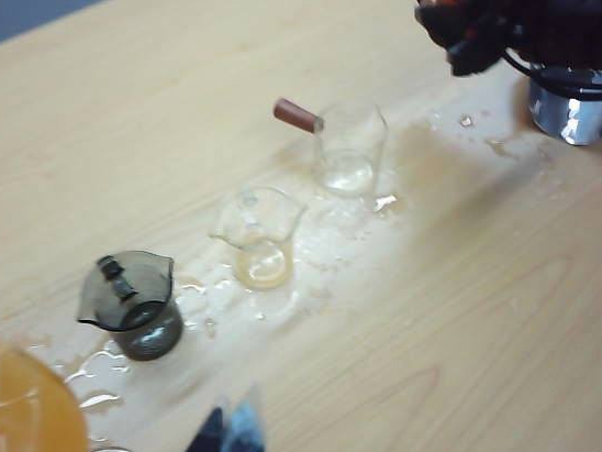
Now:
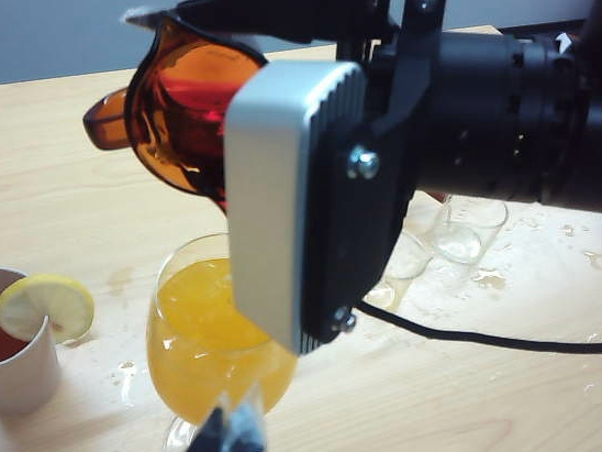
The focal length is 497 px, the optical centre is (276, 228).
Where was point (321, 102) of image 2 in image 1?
out of view
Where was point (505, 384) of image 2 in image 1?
[424, 325]
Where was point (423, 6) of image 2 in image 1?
moved
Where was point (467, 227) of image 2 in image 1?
[352, 153]
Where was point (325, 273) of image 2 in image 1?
moved
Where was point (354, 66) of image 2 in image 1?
moved
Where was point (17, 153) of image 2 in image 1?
out of view
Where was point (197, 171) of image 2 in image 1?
moved
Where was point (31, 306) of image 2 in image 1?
out of view
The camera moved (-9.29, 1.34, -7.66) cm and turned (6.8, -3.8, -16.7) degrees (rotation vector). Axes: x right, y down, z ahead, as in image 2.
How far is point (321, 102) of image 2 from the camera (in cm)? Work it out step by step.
Match in image 1: out of view, so can't triangulate
Depth by eye ~ 9.9 cm
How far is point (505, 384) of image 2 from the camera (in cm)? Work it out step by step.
Match in image 1: (424, 325)
Lens distortion: small
Corrected for the turn = (424, 325) rotated by (-6.8, 3.8, 16.7) degrees = (421, 436)
Shift in x = 421 - 505 = -84 px
Pixels from centre = 421 - 276 = 145 px
Depth = (focal length * move right - pixels from centre * move ahead) / shift = (497 * (-9.29) - 145 * (-7.66)) / (-84) = (-4617.13 - (-1110.7)) / (-84) = -3506.43 / (-84) = 41.7 cm
